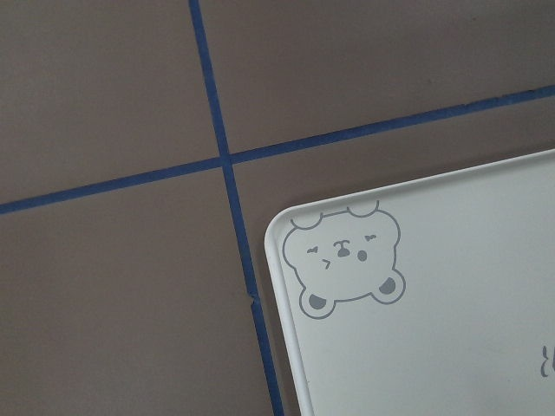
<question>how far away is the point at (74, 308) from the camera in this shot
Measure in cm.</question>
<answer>39.6 centimetres.</answer>
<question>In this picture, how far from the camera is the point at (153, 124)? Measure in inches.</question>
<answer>15.5 inches.</answer>
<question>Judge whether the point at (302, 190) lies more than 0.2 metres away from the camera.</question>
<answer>Yes.</answer>
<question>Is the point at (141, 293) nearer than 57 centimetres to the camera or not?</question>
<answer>Yes.</answer>
